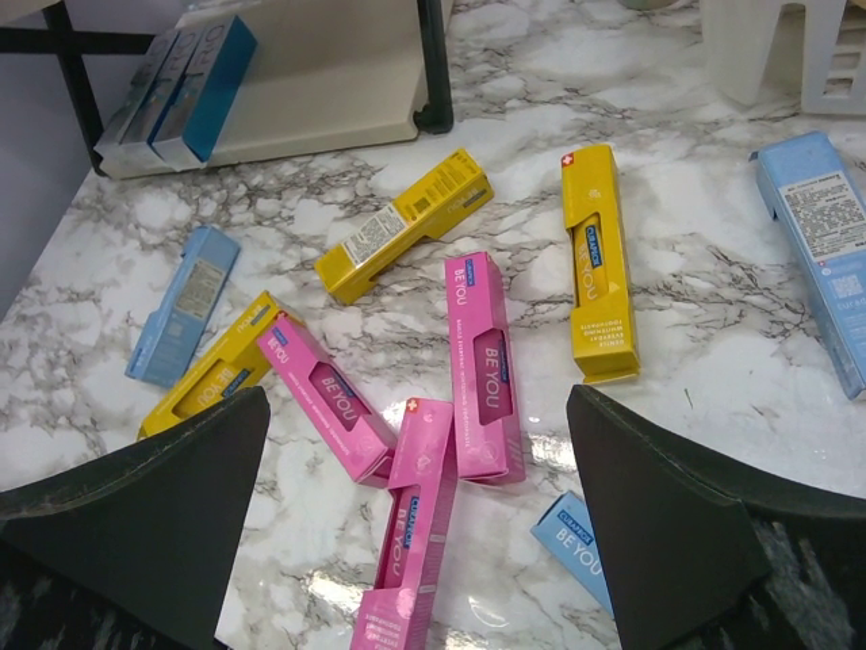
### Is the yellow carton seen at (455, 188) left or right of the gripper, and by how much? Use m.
Just about 0.023m right.

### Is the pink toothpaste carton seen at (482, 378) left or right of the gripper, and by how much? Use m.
Just about 0.037m right.

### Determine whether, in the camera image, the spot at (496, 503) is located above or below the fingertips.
In the camera image, the spot at (496, 503) is below the fingertips.

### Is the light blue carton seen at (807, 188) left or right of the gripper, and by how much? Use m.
Just about 0.229m right.

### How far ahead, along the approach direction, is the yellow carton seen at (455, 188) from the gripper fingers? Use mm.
That'd be 273mm.

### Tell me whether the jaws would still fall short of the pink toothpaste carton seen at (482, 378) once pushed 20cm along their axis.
No

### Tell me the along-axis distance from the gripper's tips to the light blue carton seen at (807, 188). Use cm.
Approximately 18.3cm.

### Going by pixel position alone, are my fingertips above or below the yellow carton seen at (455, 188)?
In the camera image, the fingertips are below the yellow carton seen at (455, 188).

